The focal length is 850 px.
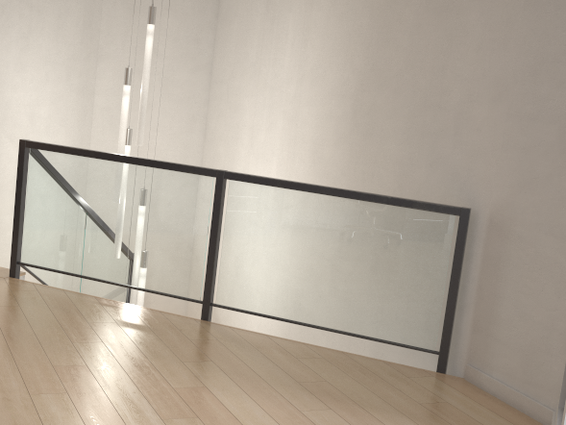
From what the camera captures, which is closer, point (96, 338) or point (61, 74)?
point (96, 338)

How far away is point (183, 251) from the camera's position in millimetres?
5654

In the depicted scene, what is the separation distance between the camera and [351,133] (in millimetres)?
6386

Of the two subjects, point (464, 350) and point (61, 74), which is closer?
point (464, 350)

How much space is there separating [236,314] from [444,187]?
3.34 m

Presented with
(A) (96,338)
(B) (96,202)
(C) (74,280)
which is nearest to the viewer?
(A) (96,338)

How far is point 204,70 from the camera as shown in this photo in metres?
8.97

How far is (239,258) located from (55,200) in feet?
4.72

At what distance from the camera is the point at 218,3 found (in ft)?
29.2

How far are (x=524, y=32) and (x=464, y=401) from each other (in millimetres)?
2061

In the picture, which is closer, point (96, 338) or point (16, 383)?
point (16, 383)

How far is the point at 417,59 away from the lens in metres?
5.67

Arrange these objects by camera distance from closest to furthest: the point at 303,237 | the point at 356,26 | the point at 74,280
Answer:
the point at 303,237 → the point at 356,26 → the point at 74,280

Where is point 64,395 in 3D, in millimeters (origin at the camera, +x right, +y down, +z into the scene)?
(-1047, 878, 4061)

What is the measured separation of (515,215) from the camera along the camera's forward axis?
477 centimetres

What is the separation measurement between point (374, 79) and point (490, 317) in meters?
2.04

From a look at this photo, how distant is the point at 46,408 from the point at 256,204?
6.71 feet

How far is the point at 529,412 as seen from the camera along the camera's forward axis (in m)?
4.60

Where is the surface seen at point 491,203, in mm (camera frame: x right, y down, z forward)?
(1199, -53, 4955)

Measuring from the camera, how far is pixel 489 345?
4917 mm

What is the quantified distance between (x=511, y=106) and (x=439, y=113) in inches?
26.0

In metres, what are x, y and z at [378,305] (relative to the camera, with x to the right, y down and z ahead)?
(0.58, 0.57, 5.25)

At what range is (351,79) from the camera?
6418 mm
